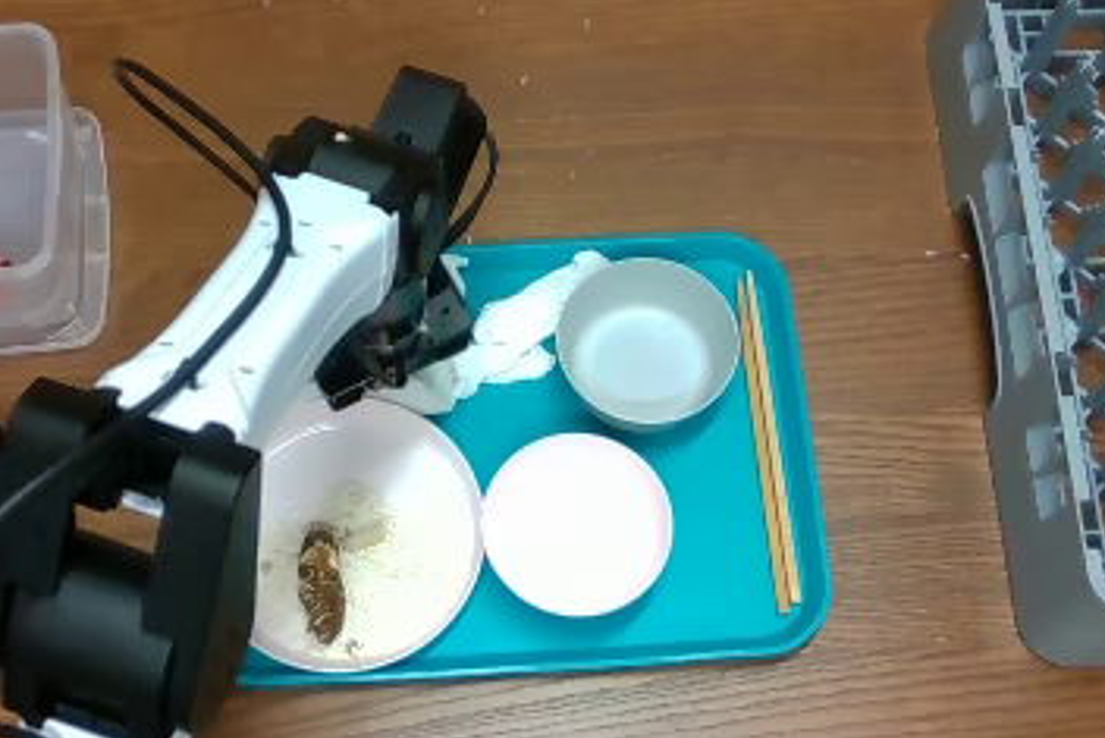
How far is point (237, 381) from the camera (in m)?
0.552
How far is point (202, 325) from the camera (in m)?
0.572
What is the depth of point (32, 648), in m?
0.544
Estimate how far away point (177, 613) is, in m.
0.526
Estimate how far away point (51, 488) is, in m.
0.524
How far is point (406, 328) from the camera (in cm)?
80.6
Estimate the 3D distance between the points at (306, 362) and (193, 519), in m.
0.119
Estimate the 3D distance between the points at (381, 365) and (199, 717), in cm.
33.3
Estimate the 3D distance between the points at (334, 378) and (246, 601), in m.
0.294
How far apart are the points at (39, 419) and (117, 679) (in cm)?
10.2
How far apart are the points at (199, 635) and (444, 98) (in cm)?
35.0
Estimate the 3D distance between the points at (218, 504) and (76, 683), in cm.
9.9
